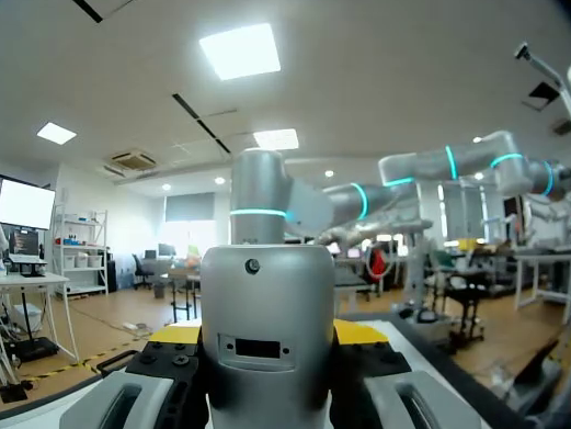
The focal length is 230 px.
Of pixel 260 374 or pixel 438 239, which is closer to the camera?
pixel 260 374

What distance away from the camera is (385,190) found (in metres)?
0.666

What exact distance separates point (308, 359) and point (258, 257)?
0.040m

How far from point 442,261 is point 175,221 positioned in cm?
532.6

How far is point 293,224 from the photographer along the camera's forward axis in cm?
43.8

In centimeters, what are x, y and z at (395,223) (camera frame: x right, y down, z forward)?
(93.5, 6.9, 182.7)

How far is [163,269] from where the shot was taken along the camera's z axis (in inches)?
192.89

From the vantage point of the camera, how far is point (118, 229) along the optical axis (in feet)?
14.130

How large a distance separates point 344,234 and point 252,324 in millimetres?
1732

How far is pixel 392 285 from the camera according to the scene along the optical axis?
4490 millimetres

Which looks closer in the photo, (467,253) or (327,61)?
(327,61)

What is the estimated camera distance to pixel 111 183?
4.178m

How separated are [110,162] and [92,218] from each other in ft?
4.255

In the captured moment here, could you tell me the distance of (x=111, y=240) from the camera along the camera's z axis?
4.072 m

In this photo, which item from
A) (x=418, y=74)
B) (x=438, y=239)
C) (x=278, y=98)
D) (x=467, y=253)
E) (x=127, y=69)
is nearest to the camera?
(x=127, y=69)

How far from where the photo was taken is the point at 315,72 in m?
1.984

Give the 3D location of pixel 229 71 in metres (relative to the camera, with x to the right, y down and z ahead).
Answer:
(-0.494, -1.320, 1.807)

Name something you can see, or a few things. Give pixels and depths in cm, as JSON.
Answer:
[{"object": "probe", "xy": [267, 279], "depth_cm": 7.2}]
